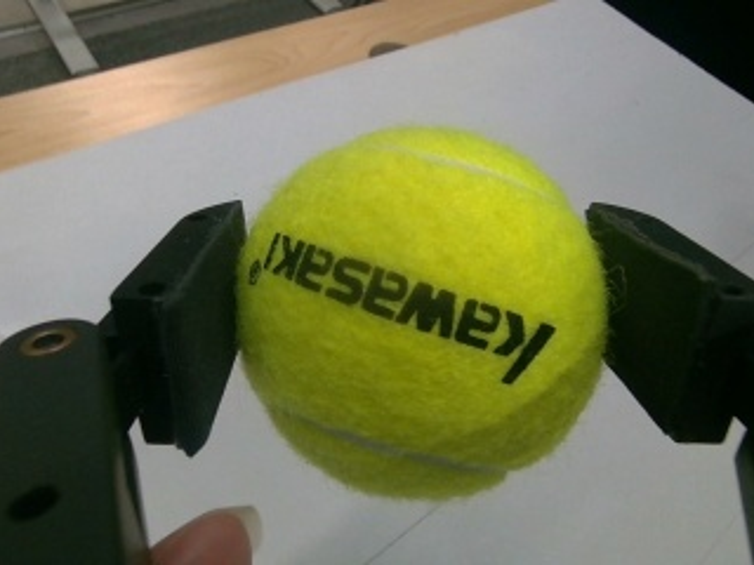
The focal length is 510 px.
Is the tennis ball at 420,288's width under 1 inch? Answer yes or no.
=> no
